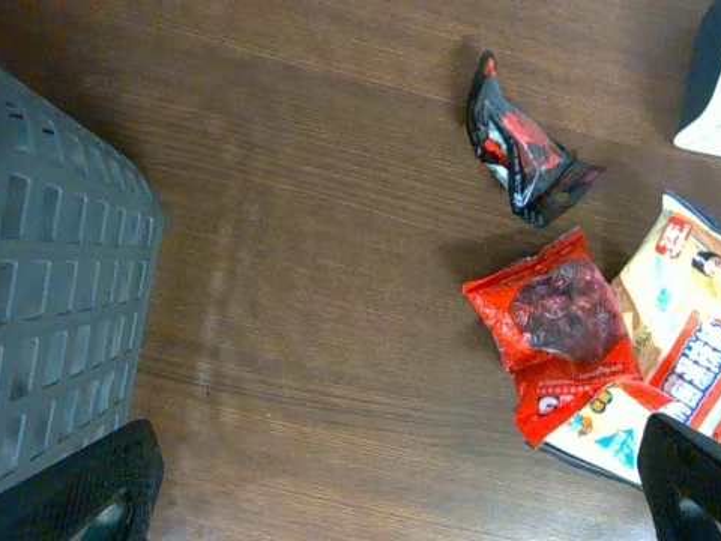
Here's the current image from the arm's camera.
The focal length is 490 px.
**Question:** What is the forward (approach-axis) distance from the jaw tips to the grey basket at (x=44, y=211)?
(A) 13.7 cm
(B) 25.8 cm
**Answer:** A

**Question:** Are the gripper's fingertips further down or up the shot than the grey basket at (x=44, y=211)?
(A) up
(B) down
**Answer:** B

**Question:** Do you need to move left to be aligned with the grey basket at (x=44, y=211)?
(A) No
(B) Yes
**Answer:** B

